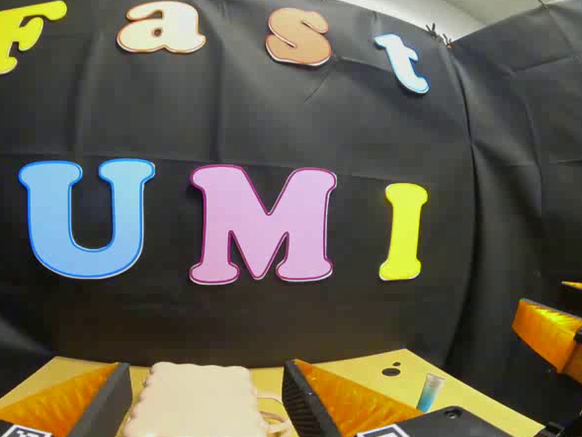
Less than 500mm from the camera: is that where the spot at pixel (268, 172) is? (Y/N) N.
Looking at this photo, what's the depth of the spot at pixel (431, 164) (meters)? The depth is 0.922m.
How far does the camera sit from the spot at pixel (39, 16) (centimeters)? About 55.1cm from the camera.
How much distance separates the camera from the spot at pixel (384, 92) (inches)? Depth: 34.6in.
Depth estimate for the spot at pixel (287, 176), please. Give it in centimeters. It's roughly 78.1cm from the lens.
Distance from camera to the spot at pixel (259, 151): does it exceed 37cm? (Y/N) Y.
